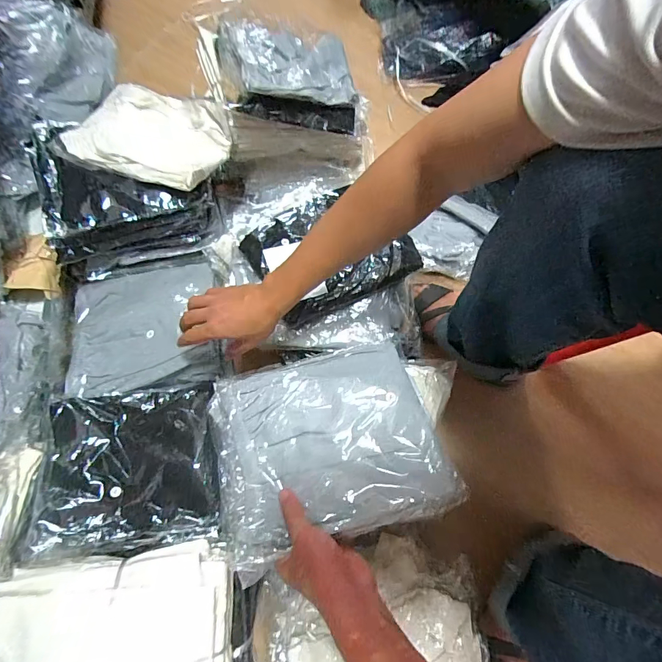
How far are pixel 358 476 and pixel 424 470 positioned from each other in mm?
76

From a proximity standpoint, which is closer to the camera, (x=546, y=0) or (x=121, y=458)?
(x=121, y=458)

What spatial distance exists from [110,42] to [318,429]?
85.3cm

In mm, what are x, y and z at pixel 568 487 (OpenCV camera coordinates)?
(397, 261, 639)

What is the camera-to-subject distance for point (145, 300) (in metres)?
0.644

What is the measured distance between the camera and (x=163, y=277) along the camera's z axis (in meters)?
0.678

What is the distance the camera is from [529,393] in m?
0.714

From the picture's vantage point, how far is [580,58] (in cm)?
20.9

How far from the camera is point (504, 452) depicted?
0.672 m

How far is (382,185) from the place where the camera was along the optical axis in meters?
0.385

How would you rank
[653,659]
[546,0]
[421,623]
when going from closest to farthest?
[653,659], [421,623], [546,0]

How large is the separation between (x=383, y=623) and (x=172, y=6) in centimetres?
143.9

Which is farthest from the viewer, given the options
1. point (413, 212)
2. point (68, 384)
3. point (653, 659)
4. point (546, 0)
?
point (546, 0)

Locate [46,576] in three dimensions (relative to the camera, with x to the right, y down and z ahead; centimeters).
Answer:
(-32.4, 28.0, 43.5)

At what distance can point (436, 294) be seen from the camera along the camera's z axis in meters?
0.684

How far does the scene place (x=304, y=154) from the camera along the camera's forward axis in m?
0.723

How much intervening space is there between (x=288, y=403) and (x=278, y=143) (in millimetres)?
481

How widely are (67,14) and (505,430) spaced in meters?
1.054

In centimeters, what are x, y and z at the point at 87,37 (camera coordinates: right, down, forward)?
(-45.0, -54.1, 70.4)

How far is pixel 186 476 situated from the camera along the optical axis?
0.526m

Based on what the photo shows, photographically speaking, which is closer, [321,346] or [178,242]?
[321,346]

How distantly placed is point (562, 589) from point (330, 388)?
305 mm

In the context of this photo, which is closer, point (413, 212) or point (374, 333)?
point (413, 212)
